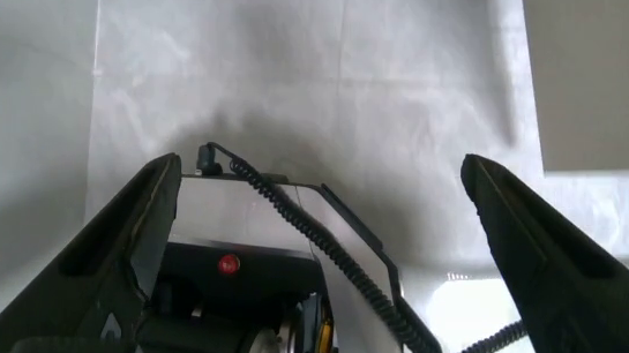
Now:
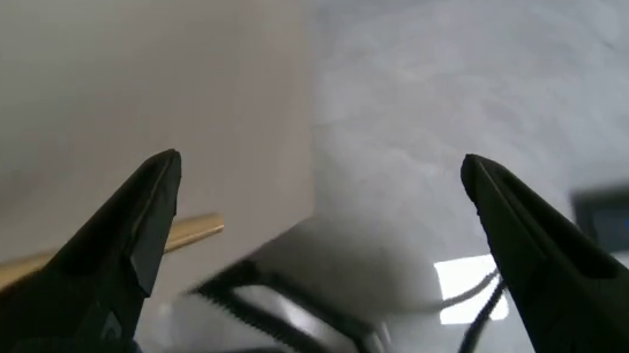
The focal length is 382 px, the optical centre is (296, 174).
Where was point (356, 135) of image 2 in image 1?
[503, 81]
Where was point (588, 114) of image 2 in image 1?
out of view
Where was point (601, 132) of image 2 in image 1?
out of view
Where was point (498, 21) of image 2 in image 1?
out of view
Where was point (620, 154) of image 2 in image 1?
out of view
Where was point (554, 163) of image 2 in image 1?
out of view
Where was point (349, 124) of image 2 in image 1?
[498, 67]
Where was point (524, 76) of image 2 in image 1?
out of view
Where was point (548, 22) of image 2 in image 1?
out of view
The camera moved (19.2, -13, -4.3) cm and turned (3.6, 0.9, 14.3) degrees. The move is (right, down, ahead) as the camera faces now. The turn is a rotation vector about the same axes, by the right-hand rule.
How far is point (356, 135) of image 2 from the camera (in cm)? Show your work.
In image 1: (503, 81)
Lens distortion: small
With the camera's turn undone = (503, 81) rotated by (-3.6, -0.9, -14.3) degrees = (466, 60)
Shift in x = 466 - 356 = 110 px
Pixels from centre = 466 - 296 = 170 px
Depth = (focal length × move right - pixels from centre × move ahead) / shift = (382 × 19.2 - 170 × (-4.3)) / 110 = (7334.4 - (-731)) / 110 = 8065.4 / 110 = 73.3 cm
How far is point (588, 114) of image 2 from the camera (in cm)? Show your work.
In image 1: out of view, so can't triangulate
Depth ≈ 63.3 cm
